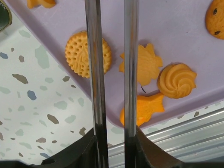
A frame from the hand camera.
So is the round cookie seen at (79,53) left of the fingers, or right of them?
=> left
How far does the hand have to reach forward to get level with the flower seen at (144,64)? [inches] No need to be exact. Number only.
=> 2
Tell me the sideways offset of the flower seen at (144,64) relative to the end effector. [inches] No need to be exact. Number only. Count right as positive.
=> 1
